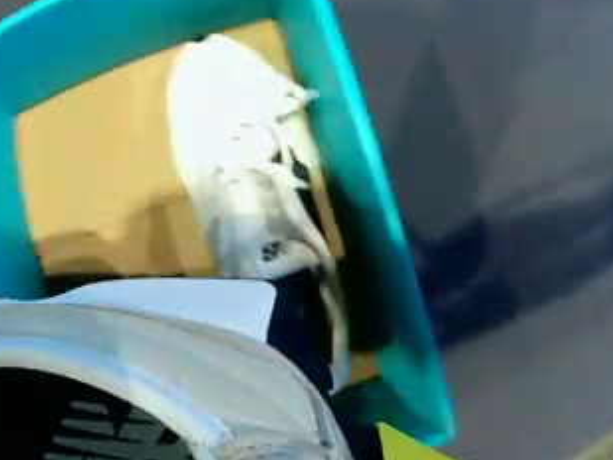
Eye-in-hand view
The actual distance between pixel (122, 10) and pixel (373, 242) is close to 26.0 cm.
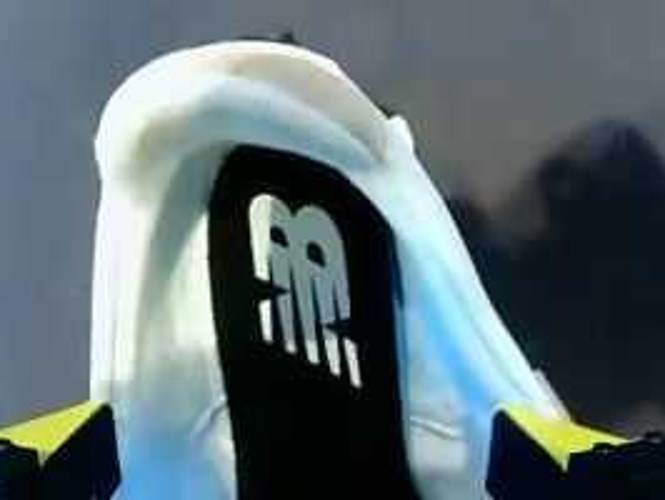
The actual distance between pixel (608, 293) and the white shoe located at (143, 278) is close to 16.8 cm.
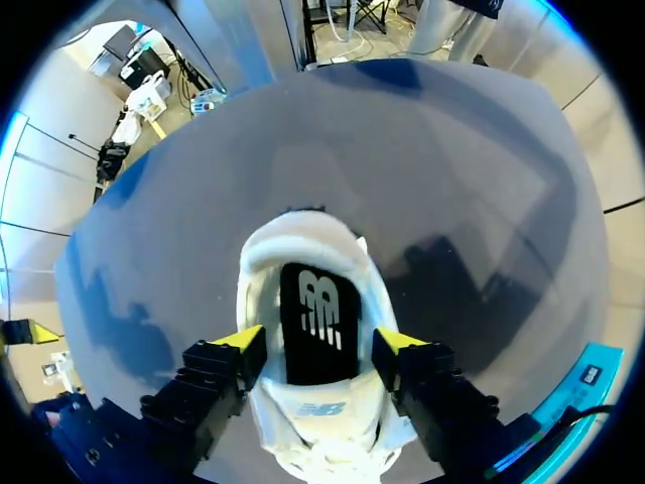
The actual distance between pixel (221, 136) and the black insole located at (320, 324) is close to 23.9 cm.
